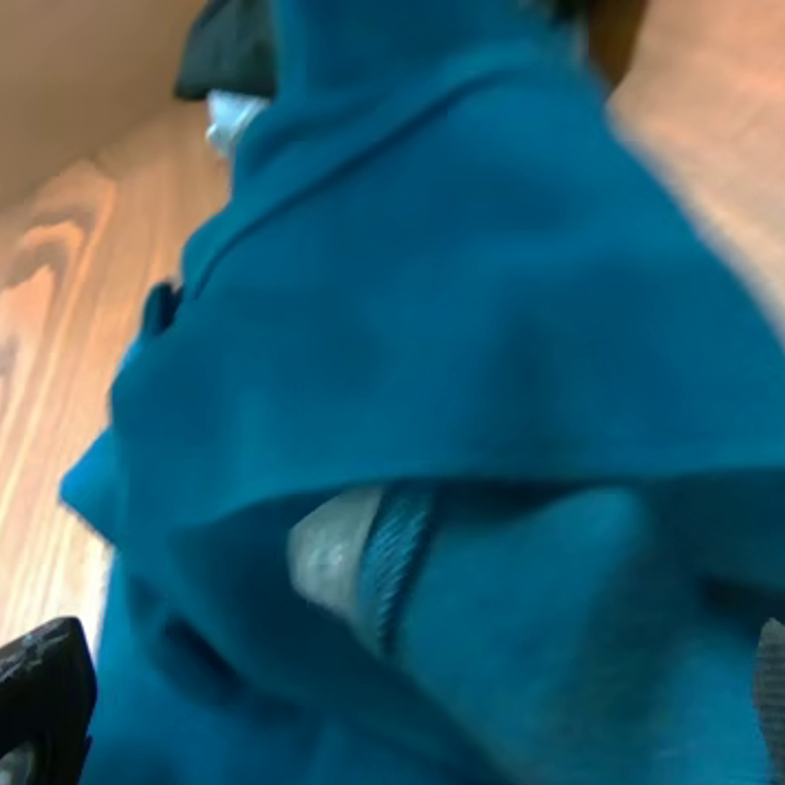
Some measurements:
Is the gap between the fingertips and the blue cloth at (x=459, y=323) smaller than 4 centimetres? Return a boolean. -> false
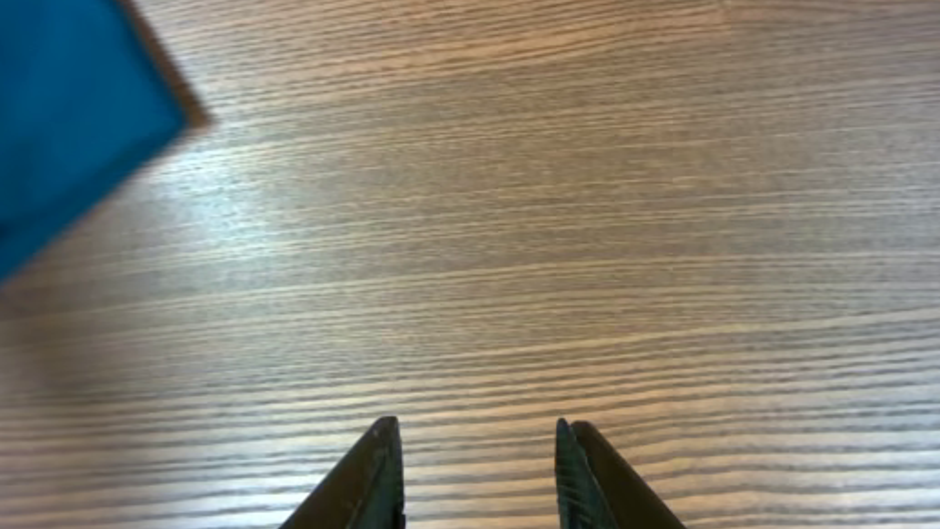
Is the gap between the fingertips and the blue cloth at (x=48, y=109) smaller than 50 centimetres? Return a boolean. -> true
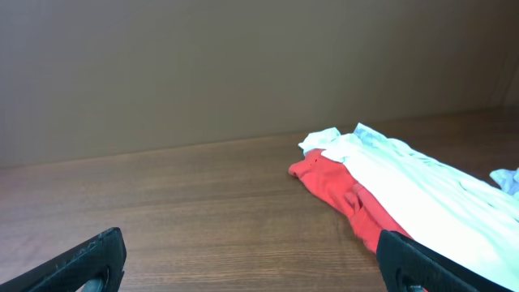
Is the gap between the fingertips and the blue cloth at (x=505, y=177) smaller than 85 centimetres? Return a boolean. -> true
